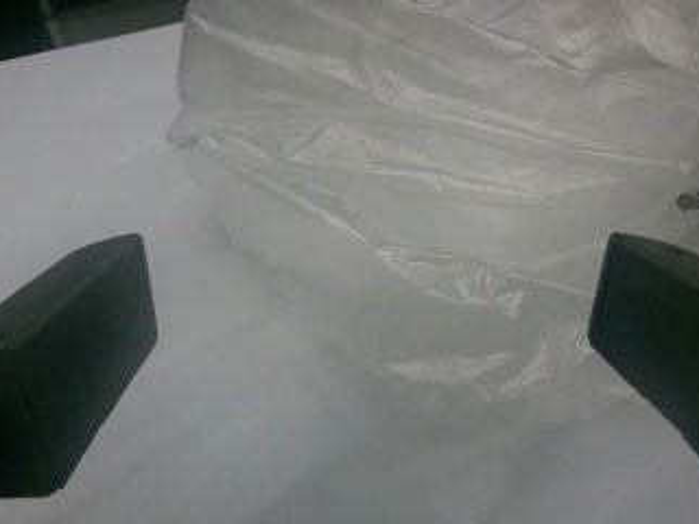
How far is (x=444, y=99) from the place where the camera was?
0.140 meters

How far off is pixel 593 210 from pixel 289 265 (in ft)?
0.332

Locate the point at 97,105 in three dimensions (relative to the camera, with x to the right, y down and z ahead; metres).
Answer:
(-0.156, -0.097, 0.288)

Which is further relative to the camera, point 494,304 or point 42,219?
point 42,219

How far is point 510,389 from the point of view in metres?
0.126

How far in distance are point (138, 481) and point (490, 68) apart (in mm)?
152

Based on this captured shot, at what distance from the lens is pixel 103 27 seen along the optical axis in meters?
1.208

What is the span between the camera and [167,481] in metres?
0.131

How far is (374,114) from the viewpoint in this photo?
0.146 m

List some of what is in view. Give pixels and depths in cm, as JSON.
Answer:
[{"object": "bag", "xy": [488, 177], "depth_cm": 14.9}]

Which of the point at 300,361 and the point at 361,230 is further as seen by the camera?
the point at 300,361

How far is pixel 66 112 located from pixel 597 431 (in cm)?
31.7

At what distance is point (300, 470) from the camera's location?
13.4cm

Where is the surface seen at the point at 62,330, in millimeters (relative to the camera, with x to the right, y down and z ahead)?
(-41, 10, 66)

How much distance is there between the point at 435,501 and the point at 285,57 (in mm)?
137

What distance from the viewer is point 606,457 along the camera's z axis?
0.139 meters

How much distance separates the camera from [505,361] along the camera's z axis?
0.127 metres
